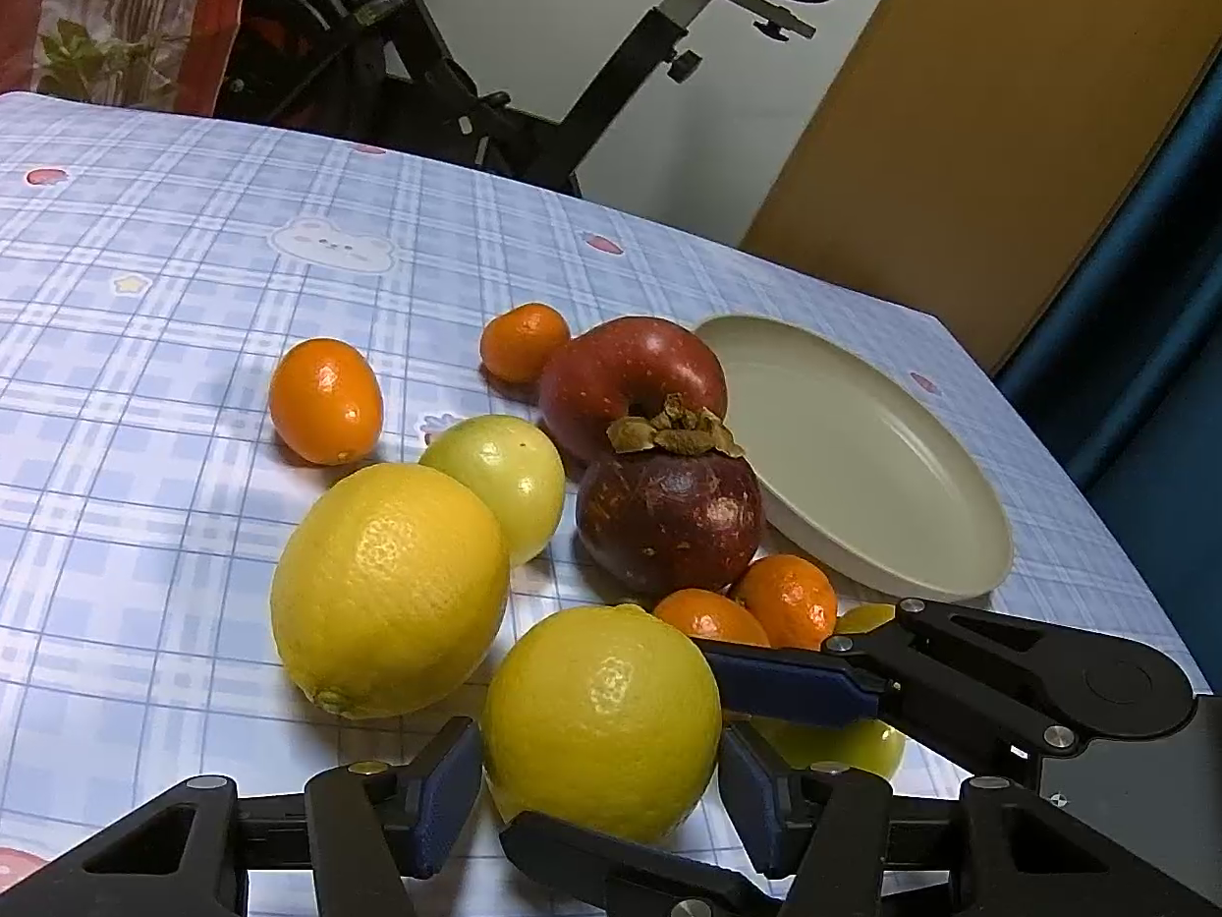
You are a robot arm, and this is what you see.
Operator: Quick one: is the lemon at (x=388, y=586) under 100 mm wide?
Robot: Yes
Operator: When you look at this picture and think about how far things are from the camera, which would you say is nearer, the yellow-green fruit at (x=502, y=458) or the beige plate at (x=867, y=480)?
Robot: The yellow-green fruit sits closer.
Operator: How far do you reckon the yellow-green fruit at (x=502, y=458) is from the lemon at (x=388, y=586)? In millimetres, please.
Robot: 66 mm or so.
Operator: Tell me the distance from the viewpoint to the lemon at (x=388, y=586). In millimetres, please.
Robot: Maybe 151 mm.
